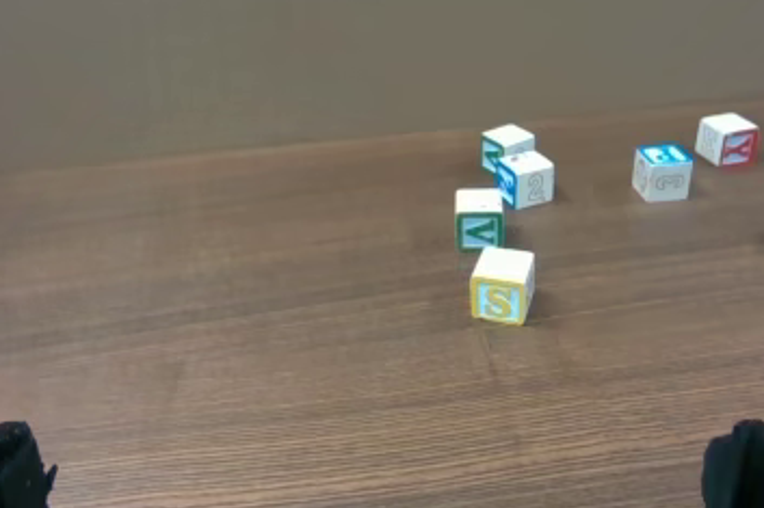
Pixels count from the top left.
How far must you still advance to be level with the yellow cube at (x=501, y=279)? Approximately 25.2 centimetres
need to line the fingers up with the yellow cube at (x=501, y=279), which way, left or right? Right
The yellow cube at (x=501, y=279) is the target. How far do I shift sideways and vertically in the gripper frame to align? 6.1 centimetres right, 12.7 centimetres down
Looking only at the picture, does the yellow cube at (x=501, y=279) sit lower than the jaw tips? No
